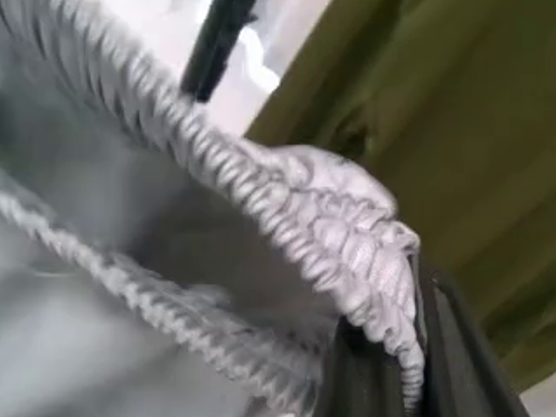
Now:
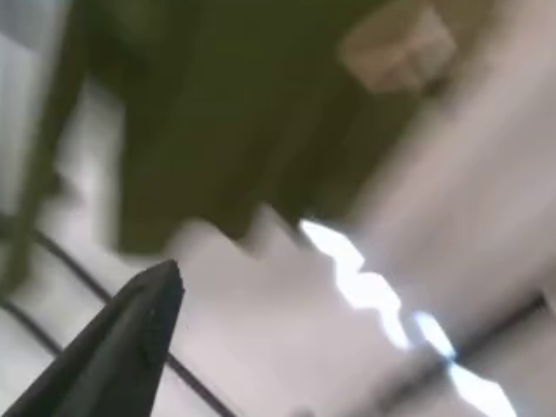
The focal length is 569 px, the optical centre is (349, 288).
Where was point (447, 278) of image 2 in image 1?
out of view
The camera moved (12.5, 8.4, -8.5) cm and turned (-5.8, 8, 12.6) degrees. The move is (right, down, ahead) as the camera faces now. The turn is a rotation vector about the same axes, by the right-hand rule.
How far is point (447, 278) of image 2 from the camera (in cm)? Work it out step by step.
Same point in image 1: out of view, so can't triangulate
Depth ≈ 132.7 cm
